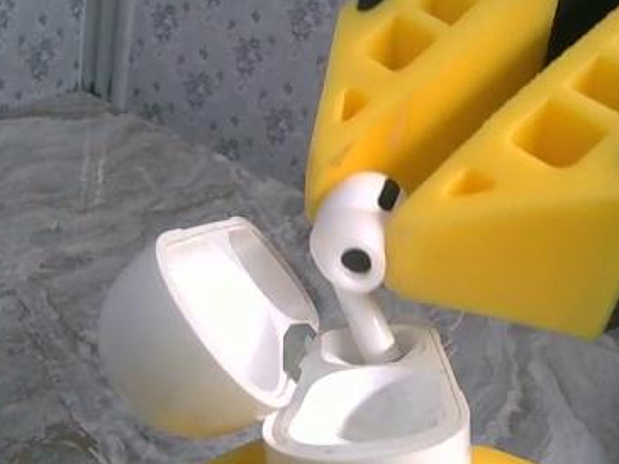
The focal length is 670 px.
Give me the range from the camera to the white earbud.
Depth: 0.096 m.
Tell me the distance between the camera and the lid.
Approximately 0.062 m.
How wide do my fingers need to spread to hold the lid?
My estimate is 0.020 m.
